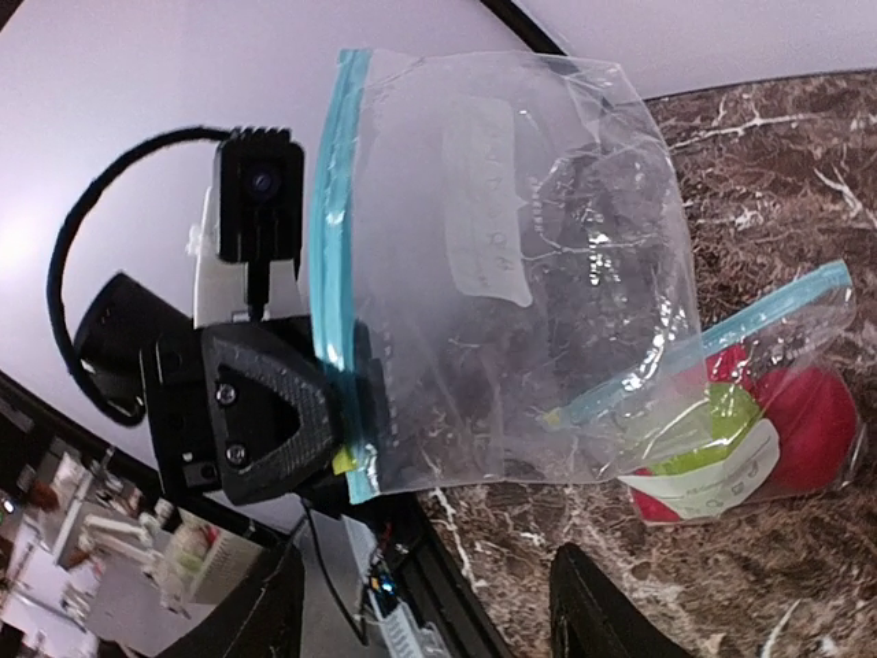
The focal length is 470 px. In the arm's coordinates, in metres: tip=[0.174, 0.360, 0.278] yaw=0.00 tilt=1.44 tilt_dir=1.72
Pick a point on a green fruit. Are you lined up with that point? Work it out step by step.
Green fruit: pixel (735, 410)
Going straight down, the gripper lands at: (743, 643)
Offset right in the picture ~ 0.065 m
Offset up in the picture ~ 0.086 m
Picture right, in the arm's axes = (cos(yaw), sin(yaw)) = (cos(0.00), sin(0.00)) = (1.000, 0.000)
Picture up, in the arm's axes = (-sin(yaw), cos(yaw)) = (0.000, 1.000)
Move = offset right * picture right + offset up * picture up = 0.065 * (1.000, 0.000) + 0.086 * (0.000, 1.000) = (0.065, 0.086) m
Goal = tip + move = (0.174, 0.360) + (0.065, 0.086) = (0.239, 0.446) m
Length of the move = sqrt(0.065**2 + 0.086**2) = 0.108 m
Lined up (within 0.02 m)? 0.108 >= 0.02, so no
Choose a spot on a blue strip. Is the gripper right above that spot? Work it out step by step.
Blue strip: pixel (333, 315)
Going straight down, the gripper lands at: (743, 643)
Offset right in the picture ~ 0.004 m
Offset up in the picture ~ 0.056 m
Picture right, in the arm's axes = (cos(yaw), sin(yaw)) = (cos(0.00), sin(0.00)) = (1.000, 0.000)
Picture up, in the arm's axes = (-sin(yaw), cos(yaw)) = (0.000, 1.000)
Move = offset right * picture right + offset up * picture up = 0.004 * (1.000, 0.000) + 0.056 * (0.000, 1.000) = (0.004, 0.056) m
Goal = tip + move = (0.174, 0.360) + (0.004, 0.056) = (0.178, 0.416) m
Length of the move = sqrt(0.004**2 + 0.056**2) = 0.056 m
Lined up (within 0.02 m)? 0.056 >= 0.02, so no
